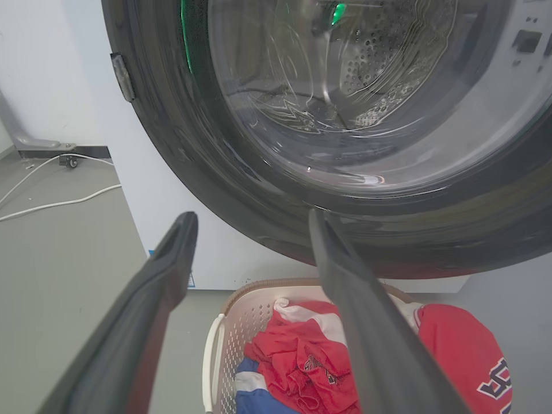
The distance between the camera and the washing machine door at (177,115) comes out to 31 centimetres.
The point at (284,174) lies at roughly 37 centimetres from the camera.
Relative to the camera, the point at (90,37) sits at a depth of 28 centimetres.
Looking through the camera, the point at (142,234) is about 47 centimetres away.
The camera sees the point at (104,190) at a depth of 88 centimetres.
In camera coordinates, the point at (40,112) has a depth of 92 centimetres.
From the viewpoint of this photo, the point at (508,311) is 59 centimetres away.
